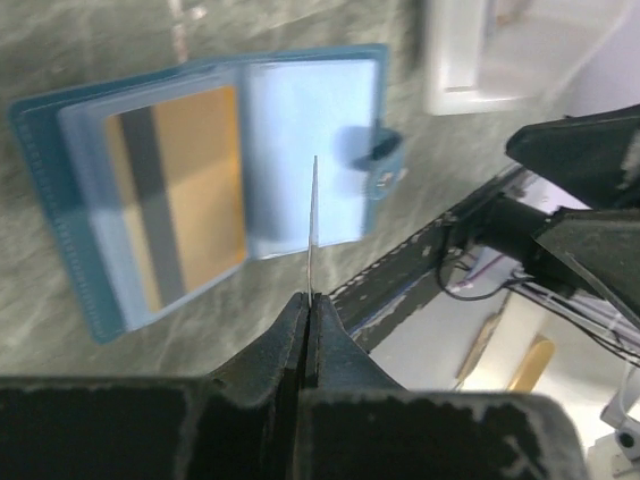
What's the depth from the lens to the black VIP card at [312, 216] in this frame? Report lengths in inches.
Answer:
8.6 inches.
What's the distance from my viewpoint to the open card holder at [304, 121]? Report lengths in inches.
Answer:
7.9 inches.
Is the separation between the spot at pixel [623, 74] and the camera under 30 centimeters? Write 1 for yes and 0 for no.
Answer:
0
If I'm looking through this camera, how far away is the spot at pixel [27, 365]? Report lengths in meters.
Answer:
0.174 meters.
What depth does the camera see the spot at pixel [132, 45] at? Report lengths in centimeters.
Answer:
15.2 centimeters.
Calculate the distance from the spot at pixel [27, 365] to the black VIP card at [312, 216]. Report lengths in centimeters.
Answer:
13.3 centimeters.
